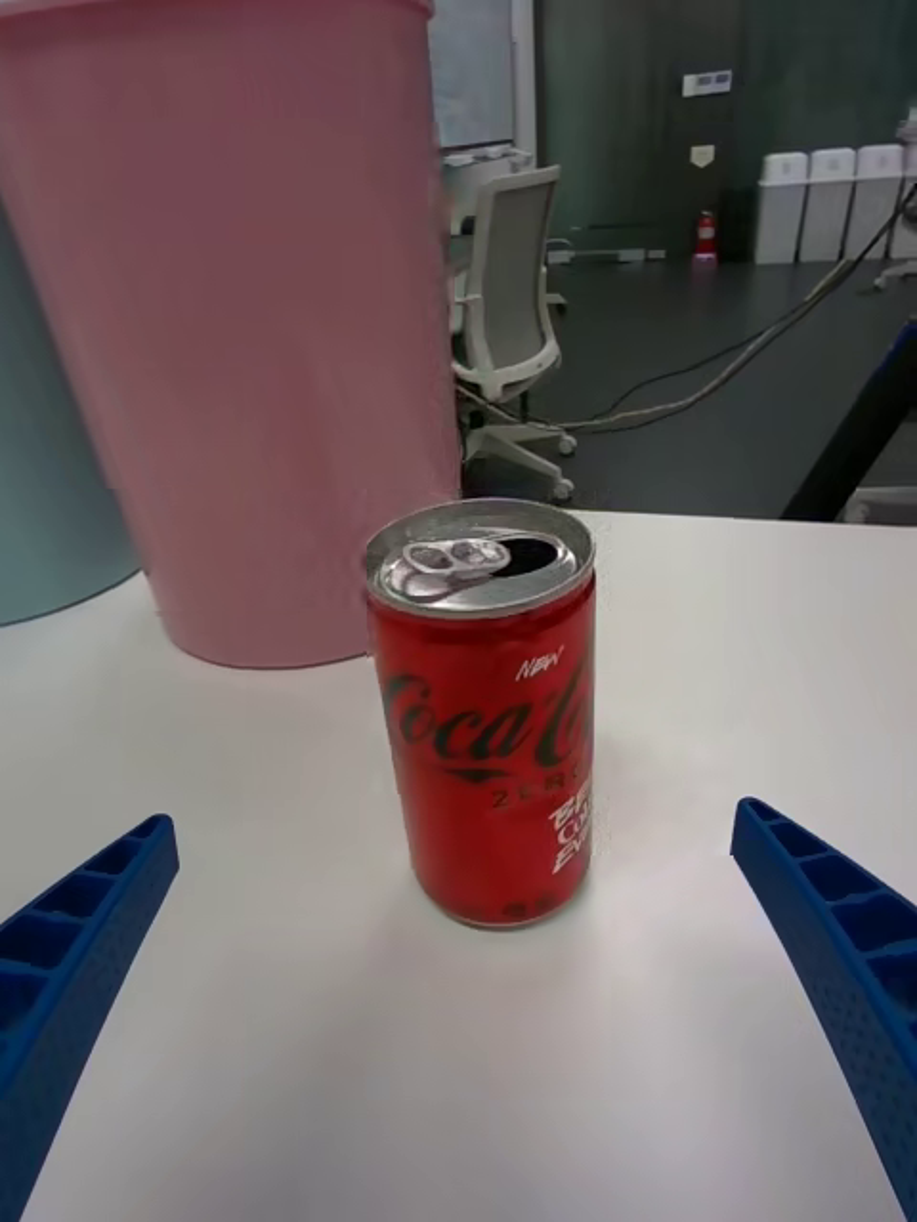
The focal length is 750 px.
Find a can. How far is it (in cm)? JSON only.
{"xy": [482, 646], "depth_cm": 15.0}
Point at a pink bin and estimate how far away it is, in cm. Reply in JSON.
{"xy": [243, 273], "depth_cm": 22.9}
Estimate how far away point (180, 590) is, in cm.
30.4
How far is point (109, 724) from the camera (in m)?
0.292
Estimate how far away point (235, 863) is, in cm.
22.8
